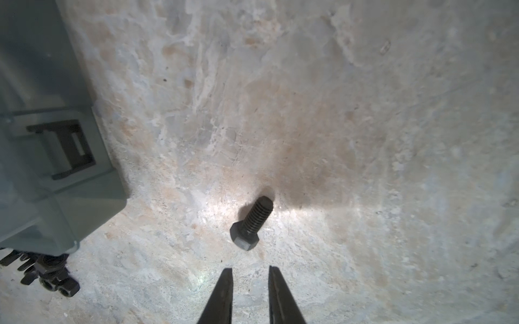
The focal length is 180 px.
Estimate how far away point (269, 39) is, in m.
0.09
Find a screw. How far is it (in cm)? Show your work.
Location: (244, 230)
Edges: (237, 245), (269, 198)
Size in pixels = sqrt((269 - 237)**2 + (245 - 198)**2) = 57 px
Physical size ~ 3.3 cm
Distance from the camera = focal length * physical size / size in pixels = 180 * 3.3 / 57 = 10.4 cm
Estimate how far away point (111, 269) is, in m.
0.19
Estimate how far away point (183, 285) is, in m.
0.17
